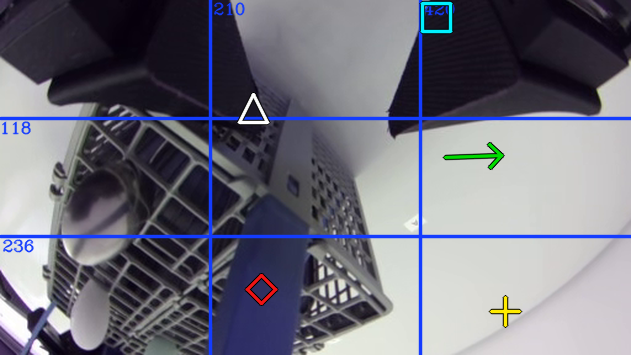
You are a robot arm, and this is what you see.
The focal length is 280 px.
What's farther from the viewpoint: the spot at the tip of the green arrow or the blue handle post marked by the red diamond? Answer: the spot at the tip of the green arrow
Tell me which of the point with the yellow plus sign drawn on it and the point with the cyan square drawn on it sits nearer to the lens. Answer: the point with the cyan square drawn on it
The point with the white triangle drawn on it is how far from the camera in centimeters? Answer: approx. 9.9 centimetres
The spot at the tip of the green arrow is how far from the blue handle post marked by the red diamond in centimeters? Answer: approx. 23.1 centimetres
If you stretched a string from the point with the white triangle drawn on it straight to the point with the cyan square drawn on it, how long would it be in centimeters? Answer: approx. 7.1 centimetres
